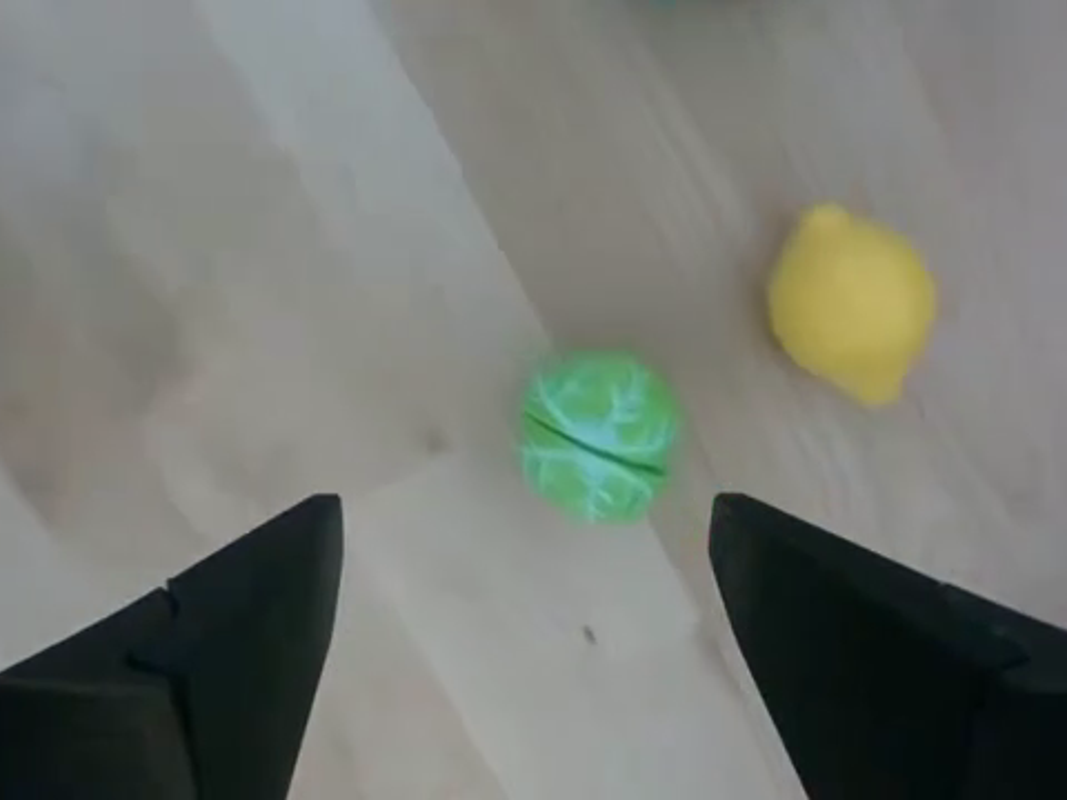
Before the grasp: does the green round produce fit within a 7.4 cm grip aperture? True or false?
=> True
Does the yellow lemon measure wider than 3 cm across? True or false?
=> True
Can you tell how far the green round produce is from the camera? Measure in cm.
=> 20.4
